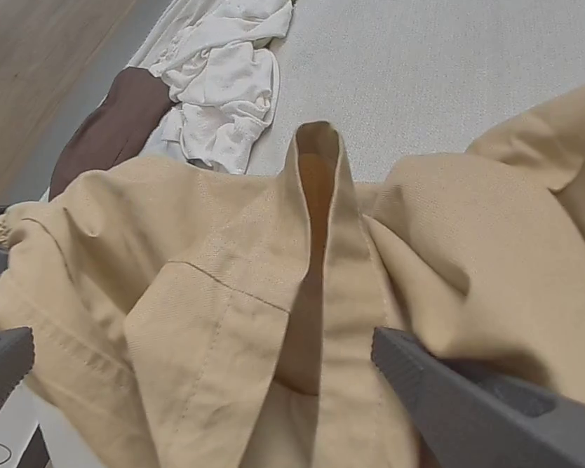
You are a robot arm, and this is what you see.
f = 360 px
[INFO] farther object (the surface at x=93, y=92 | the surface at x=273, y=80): The surface at x=93, y=92.
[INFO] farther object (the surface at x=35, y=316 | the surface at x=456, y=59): The surface at x=456, y=59.
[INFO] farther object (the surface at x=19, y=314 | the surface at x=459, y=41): The surface at x=459, y=41.
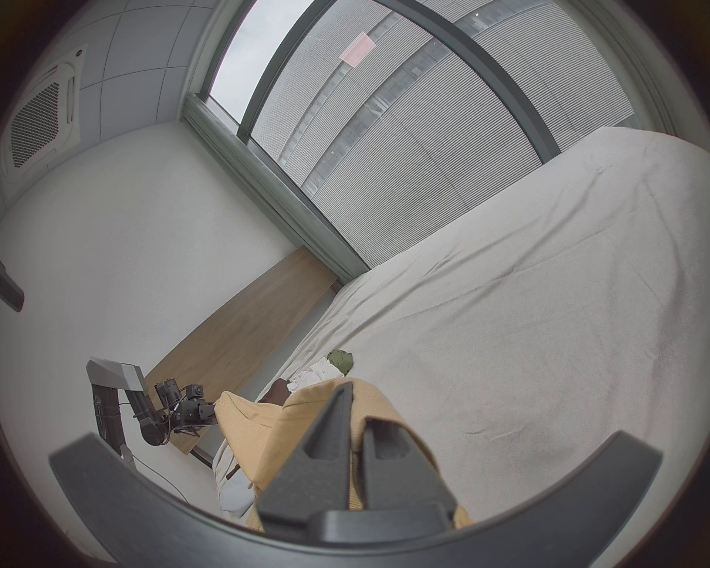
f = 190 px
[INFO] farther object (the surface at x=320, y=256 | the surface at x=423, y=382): The surface at x=320, y=256.
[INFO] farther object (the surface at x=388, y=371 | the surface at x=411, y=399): The surface at x=388, y=371.
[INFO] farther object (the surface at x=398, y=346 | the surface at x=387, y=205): The surface at x=387, y=205.
